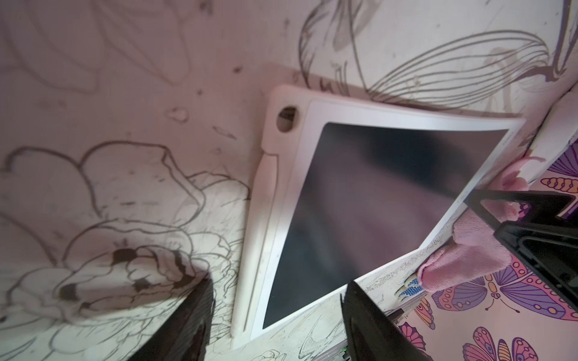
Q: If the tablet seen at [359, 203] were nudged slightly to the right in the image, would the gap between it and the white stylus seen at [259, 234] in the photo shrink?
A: no
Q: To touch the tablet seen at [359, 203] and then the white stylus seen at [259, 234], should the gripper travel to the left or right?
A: left
